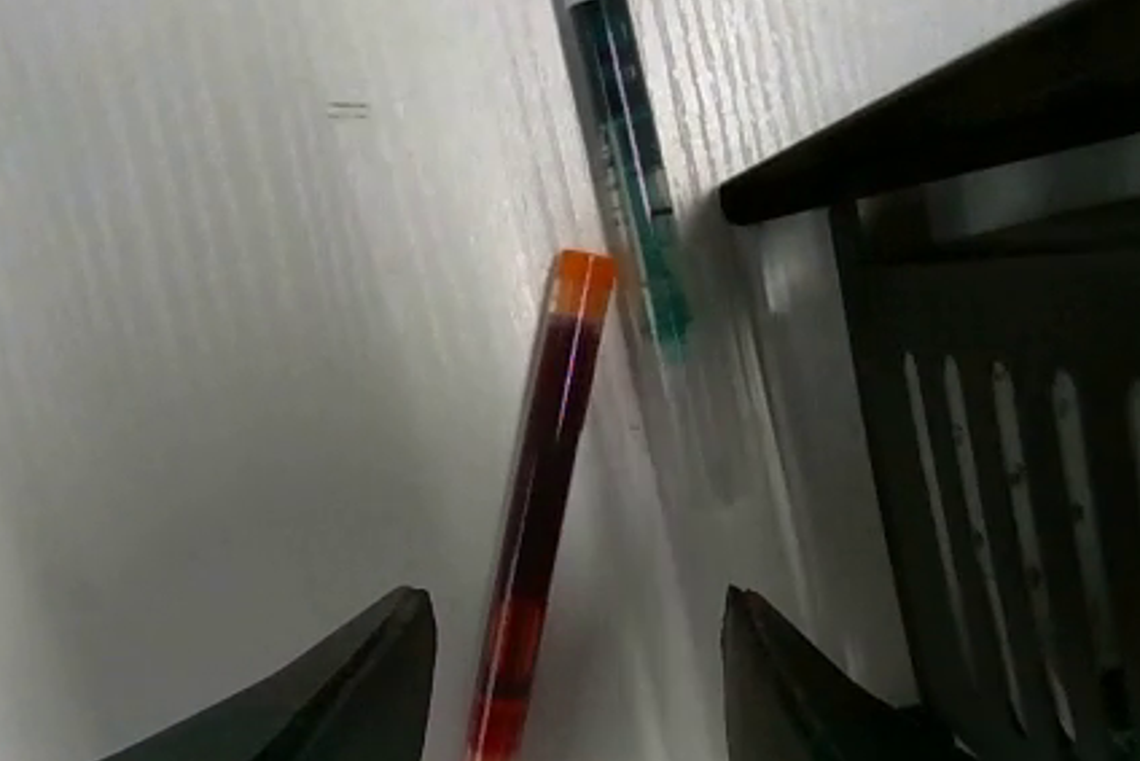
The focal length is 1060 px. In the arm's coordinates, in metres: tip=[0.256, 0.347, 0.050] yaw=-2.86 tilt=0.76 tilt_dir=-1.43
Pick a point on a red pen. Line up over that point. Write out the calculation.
Red pen: pixel (560, 377)
Spot straight below the gripper: (558, 570)
Offset right in the image ≈ 0.000 m
Offset up in the image ≈ 0.033 m
Image right, in the arm's axes = (cos(yaw), sin(yaw)) = (cos(-2.86), sin(-2.86)) = (-0.961, -0.278)
Image up, in the arm's axes = (-sin(yaw), cos(yaw)) = (0.278, -0.961)
Move = offset right × image right + offset up × image up = 0.000 × (-0.961, -0.278) + 0.033 × (0.278, -0.961) = (0.009, -0.032) m
Target = tip + move = (0.256, 0.347) + (0.009, -0.032) = (0.265, 0.315) m
Length of the move = √(0.009² + (-0.032)²) = 0.033 m
Lined up already (within 0.02 m)? 0.033 ≥ 0.02, so no
